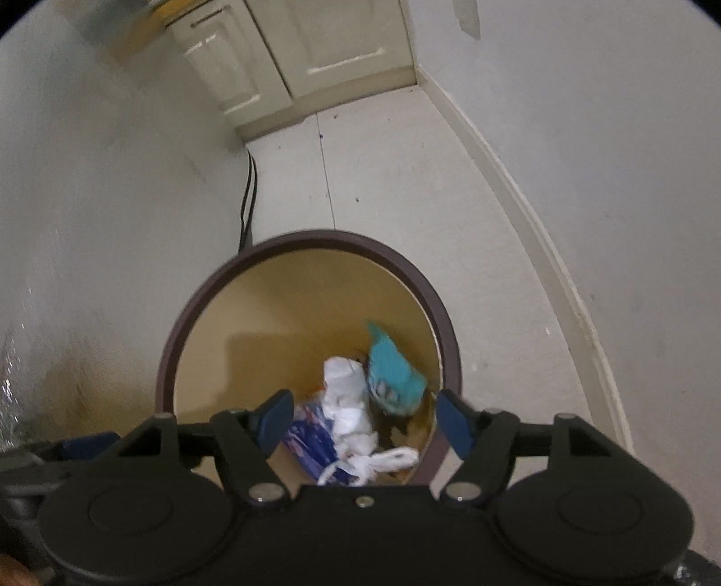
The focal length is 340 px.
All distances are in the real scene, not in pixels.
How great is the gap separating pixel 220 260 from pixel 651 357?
2.062 feet

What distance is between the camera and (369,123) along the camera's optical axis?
0.739m

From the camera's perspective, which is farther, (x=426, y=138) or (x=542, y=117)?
(x=426, y=138)

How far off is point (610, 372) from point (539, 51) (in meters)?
0.384

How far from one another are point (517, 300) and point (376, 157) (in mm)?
434

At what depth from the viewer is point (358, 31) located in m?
0.614

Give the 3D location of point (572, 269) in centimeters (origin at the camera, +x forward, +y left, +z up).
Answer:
(37.7, -26.7, 5.6)

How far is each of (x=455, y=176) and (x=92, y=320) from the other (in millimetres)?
632

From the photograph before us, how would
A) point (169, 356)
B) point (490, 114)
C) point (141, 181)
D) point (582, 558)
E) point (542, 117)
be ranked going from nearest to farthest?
point (582, 558) < point (169, 356) < point (542, 117) < point (141, 181) < point (490, 114)

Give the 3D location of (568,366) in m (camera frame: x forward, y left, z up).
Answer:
(0.412, -0.285, -0.076)

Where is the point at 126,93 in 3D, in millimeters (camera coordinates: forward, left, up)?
(332, 374, 339)

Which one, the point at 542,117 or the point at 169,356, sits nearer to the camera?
the point at 169,356

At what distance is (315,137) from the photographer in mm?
767

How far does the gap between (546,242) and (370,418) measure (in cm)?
33.7

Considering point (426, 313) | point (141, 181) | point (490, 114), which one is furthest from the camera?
point (490, 114)

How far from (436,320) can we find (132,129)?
503 mm

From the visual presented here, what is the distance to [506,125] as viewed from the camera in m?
0.425

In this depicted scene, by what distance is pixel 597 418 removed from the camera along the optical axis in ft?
1.171

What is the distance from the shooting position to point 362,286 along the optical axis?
304 mm

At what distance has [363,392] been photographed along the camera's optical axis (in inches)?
14.33

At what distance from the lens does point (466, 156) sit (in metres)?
0.618

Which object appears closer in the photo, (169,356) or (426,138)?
(169,356)

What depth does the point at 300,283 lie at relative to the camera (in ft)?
1.019
